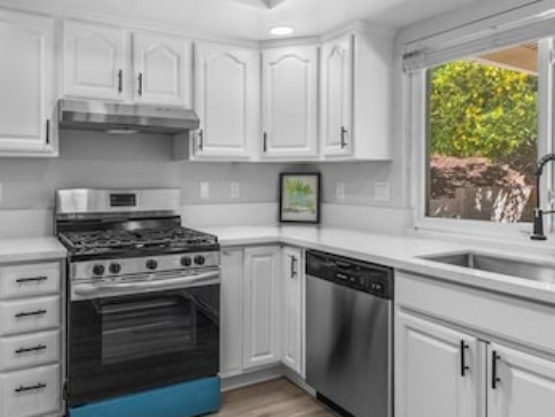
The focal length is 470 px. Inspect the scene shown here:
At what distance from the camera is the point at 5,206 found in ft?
8.61

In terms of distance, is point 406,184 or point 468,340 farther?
point 406,184

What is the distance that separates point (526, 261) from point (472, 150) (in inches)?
31.1

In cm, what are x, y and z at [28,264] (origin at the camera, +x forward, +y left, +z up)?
(217, 119, -27)

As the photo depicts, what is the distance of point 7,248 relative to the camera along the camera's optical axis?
2228 millimetres

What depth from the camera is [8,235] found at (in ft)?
8.62

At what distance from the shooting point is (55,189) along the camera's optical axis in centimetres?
276

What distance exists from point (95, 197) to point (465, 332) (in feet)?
6.94

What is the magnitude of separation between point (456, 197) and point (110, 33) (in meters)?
2.24

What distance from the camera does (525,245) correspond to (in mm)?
2413

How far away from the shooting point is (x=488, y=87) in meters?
2.72

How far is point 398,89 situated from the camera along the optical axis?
3063mm

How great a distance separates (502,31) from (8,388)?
116 inches

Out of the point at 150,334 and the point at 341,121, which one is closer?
the point at 150,334

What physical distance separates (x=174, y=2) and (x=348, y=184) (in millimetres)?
1699

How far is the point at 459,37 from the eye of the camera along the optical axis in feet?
8.69

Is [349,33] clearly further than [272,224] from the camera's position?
No

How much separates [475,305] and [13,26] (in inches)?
101

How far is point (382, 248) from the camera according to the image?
8.15 feet

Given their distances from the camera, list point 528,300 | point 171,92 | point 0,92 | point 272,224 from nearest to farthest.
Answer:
point 528,300, point 0,92, point 171,92, point 272,224

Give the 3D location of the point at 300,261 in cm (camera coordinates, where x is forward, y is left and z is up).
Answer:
(280, -12, -30)

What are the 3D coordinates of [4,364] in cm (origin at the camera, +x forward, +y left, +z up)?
(214, 128, -73)

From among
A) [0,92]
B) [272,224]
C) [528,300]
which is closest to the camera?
[528,300]
